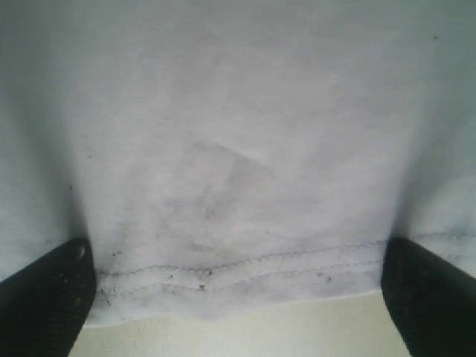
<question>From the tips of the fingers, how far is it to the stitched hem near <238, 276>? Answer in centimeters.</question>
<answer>Around 0.4 cm, I'd say.</answer>
